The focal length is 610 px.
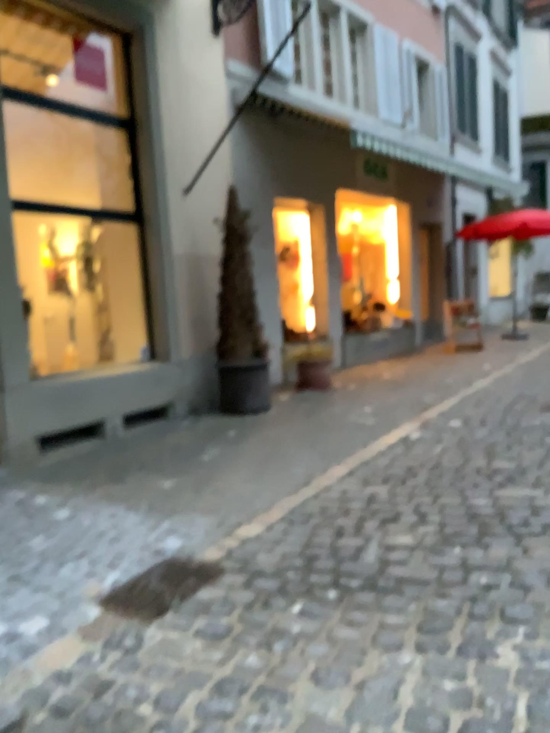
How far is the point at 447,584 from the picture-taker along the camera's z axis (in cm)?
257

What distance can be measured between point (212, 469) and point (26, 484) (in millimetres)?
1278

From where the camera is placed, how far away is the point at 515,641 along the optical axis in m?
2.11

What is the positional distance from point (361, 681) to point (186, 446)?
317 centimetres

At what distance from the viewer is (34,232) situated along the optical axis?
16.0 ft

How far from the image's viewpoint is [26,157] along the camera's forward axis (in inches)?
187

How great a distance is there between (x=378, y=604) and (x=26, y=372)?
3260 mm

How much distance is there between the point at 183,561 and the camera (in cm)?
306

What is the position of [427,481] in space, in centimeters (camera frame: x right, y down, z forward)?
(96, 77, 386)

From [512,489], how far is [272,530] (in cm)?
139

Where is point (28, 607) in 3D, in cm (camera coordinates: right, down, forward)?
(-108, 109, 269)

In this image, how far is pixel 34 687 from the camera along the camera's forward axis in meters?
2.16

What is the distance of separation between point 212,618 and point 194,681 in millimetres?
397

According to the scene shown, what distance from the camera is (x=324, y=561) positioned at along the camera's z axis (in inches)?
115

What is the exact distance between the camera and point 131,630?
245 centimetres

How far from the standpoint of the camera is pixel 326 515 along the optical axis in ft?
11.5

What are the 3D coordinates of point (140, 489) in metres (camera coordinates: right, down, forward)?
(-0.88, 0.86, 4.03)

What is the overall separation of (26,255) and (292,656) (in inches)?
148
